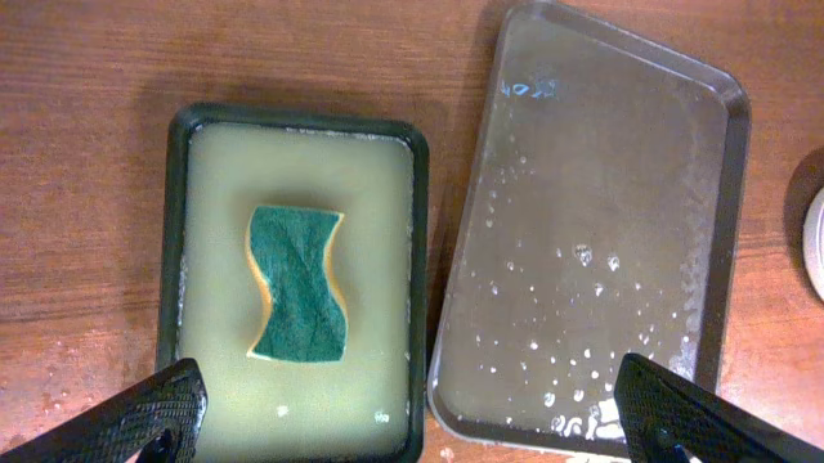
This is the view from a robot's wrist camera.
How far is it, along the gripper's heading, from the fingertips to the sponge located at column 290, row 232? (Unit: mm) Approx. 207 mm.
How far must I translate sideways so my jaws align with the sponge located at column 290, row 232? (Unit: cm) Left: 9.1 cm.
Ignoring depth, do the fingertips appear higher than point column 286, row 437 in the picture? Yes.
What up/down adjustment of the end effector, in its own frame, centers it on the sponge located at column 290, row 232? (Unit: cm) Down: 6.4 cm.
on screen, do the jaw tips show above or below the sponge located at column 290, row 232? Below.
